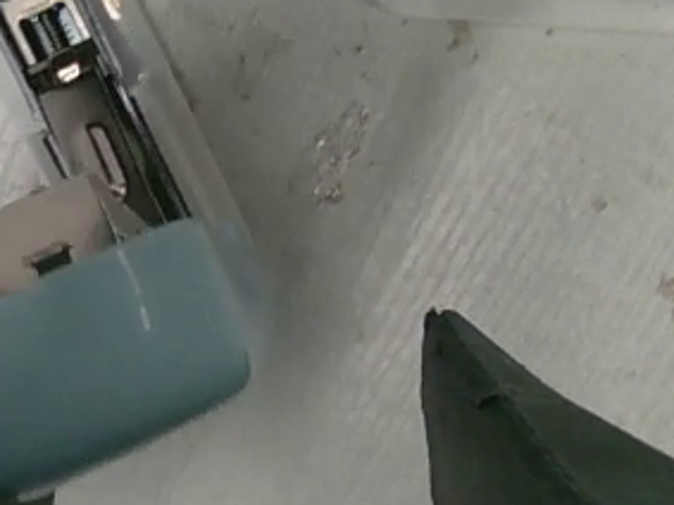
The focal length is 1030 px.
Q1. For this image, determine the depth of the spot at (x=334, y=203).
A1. 8.0in

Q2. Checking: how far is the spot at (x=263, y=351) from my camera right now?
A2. 8.1in

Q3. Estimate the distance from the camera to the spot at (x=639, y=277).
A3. 8.4in

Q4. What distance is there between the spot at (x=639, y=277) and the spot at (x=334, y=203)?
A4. 2.5in

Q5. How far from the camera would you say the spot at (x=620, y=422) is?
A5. 8.7in

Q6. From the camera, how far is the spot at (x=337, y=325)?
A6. 8.2in

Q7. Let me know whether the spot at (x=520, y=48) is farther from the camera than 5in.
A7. yes

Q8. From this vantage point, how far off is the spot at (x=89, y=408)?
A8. 3.5in

